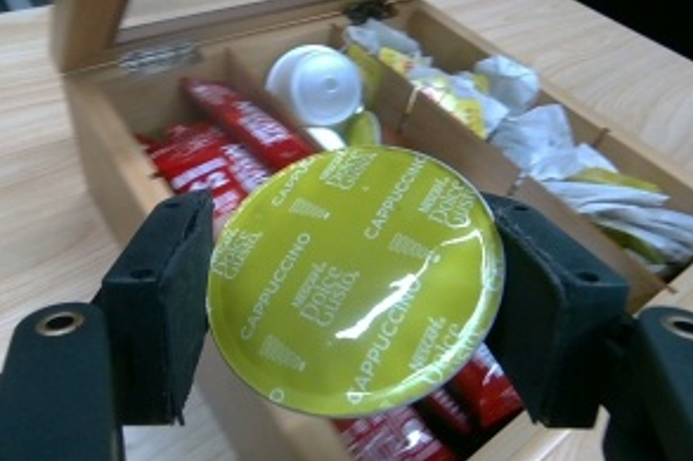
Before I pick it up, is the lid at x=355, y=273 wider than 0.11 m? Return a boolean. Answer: False
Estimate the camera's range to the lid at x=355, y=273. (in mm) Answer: About 79 mm.
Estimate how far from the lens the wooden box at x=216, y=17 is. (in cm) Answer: About 24.4 cm.
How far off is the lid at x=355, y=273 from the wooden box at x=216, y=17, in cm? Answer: About 19.7 cm.
